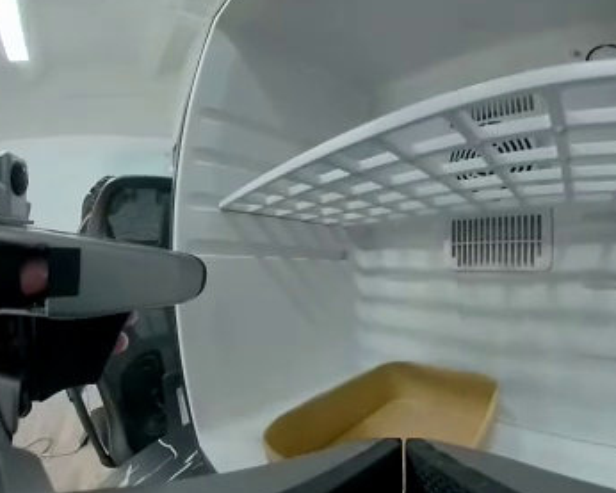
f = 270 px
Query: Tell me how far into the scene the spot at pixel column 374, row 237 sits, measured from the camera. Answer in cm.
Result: 32.5
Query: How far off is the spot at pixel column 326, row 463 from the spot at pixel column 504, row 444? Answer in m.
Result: 0.197
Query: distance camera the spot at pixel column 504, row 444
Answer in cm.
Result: 14.6
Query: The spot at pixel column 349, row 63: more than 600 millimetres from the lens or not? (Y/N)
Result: N.
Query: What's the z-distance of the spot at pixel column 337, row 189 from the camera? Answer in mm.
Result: 198
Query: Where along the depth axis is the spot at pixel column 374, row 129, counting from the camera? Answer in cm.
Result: 10.8
